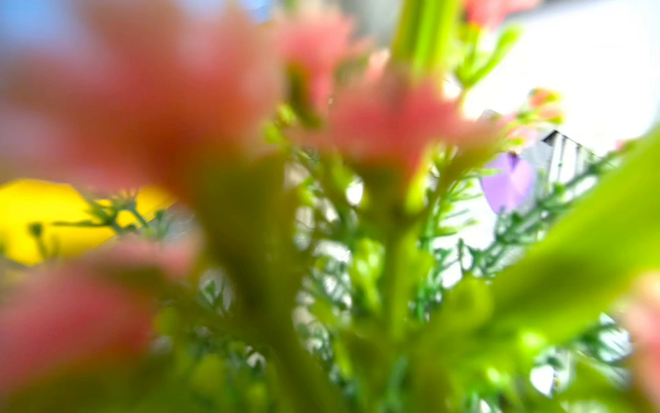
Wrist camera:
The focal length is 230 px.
Let me know whether the spot at pixel 275,361 is farther from the camera than 2.7 centimeters. Yes or no? Answer: Yes.
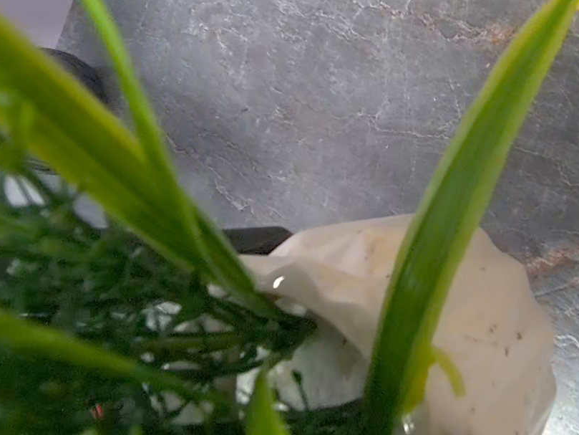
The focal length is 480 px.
Let me know whether the spot at pixel 273,97 is farther from the camera than 20 centimeters. Yes or no? Answer: Yes.
